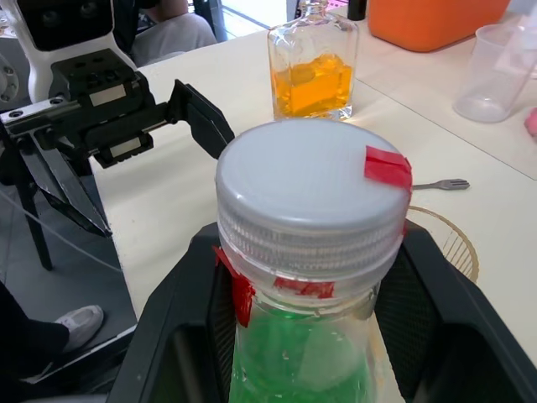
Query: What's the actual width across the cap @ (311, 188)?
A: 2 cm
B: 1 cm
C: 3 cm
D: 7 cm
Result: C
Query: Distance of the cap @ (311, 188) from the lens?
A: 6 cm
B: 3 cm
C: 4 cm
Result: A
